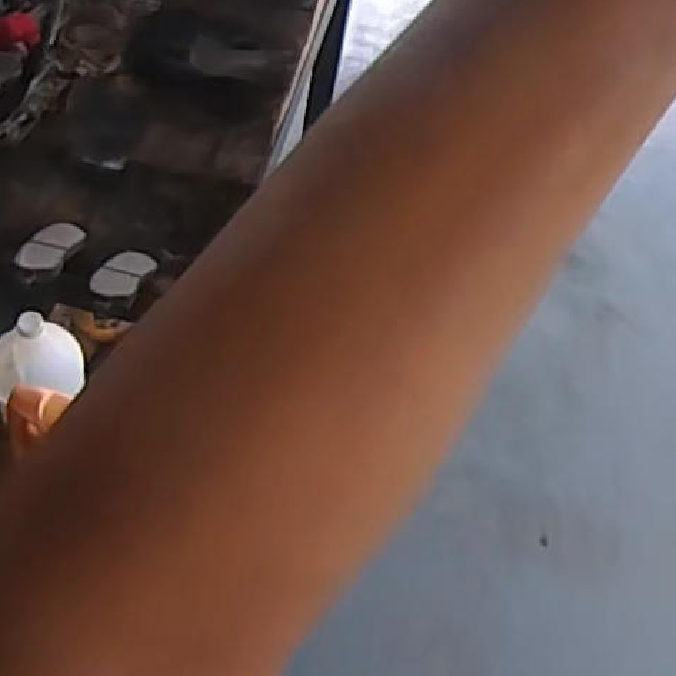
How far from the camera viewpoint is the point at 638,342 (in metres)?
1.78

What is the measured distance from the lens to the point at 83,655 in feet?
0.62

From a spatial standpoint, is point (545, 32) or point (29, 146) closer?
point (545, 32)

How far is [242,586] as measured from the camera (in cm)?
20.8

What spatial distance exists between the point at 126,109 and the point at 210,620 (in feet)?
2.74

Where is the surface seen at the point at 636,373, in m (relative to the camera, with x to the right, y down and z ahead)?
(0.566, 0.055, 1.745)

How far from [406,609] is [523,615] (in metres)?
0.19

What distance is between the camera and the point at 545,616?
58.67 inches

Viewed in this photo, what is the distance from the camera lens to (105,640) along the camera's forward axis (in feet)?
0.63

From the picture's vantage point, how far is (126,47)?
38.65 inches

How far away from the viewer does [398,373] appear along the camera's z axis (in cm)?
19.6

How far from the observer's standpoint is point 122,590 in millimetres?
195

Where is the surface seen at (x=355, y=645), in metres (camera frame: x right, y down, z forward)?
(0.017, 0.464, 1.403)

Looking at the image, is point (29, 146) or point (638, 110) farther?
point (29, 146)

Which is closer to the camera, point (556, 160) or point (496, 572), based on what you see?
point (556, 160)

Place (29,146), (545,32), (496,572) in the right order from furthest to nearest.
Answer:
(496,572) → (29,146) → (545,32)

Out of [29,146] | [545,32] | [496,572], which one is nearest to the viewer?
[545,32]

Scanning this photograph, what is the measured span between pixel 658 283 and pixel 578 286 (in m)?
0.17

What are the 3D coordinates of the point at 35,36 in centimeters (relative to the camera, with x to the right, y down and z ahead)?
(-36.6, -36.5, 95.0)

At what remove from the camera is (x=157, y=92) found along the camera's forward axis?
0.96 meters

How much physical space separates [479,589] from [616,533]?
10.98 inches

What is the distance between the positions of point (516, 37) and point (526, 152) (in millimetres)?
24

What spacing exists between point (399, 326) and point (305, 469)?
39mm
